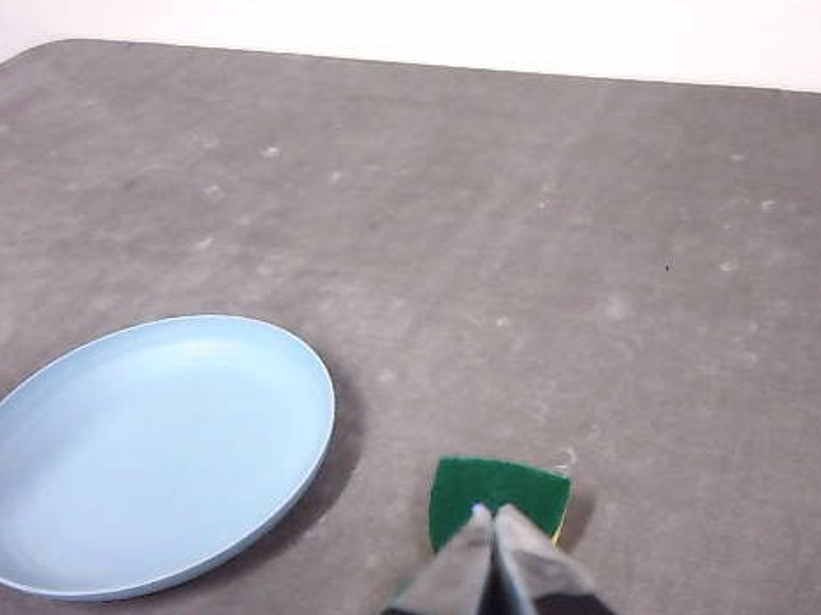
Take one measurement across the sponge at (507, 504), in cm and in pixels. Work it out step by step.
Physical size ~ 6.5 cm
Endpoints: (429, 504), (566, 504)
Size in pixels = 566 - 429 = 137 px
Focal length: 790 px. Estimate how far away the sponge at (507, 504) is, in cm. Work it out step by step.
Depth = focal length * physical size / size in pixels = 790 * 6.5 / 137 = 37.5 cm
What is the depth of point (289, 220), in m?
0.623
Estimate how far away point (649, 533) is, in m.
0.390
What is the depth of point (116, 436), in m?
0.457
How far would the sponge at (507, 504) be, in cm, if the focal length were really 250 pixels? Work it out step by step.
Depth = focal length * physical size / size in pixels = 250 * 6.5 / 137 = 11.9 cm
